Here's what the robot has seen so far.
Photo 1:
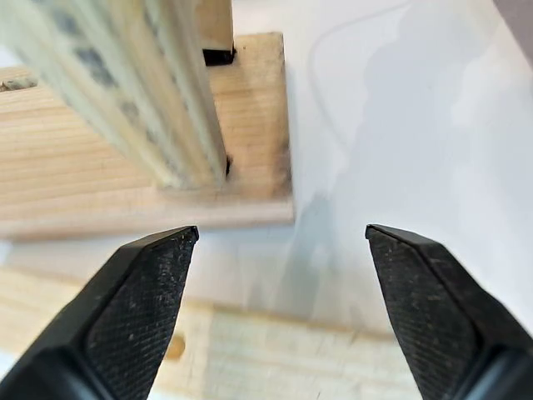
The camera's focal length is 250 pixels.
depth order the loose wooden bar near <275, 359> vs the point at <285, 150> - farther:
the point at <285, 150>
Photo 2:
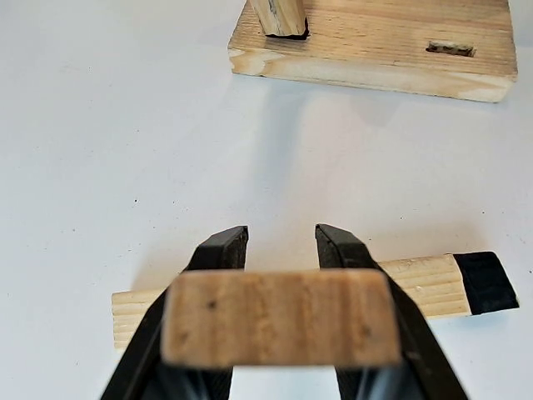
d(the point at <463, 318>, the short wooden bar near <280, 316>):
16 cm
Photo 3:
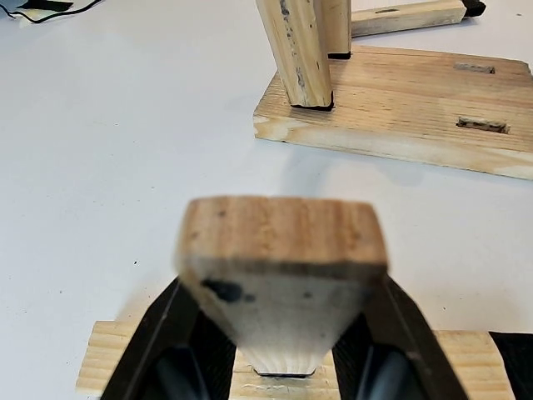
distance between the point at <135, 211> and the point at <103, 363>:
10 cm
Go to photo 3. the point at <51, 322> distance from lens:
15 cm
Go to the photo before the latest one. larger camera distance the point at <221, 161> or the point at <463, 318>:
the point at <221, 161>
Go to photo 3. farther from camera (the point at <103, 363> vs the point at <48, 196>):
the point at <48, 196>
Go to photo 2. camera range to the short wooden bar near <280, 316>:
5 cm
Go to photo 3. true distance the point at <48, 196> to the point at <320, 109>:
23 cm
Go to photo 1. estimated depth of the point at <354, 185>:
15 cm
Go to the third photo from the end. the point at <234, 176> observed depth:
13 cm
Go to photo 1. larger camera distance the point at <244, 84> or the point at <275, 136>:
the point at <244, 84>
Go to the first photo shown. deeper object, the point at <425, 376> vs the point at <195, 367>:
the point at <195, 367>
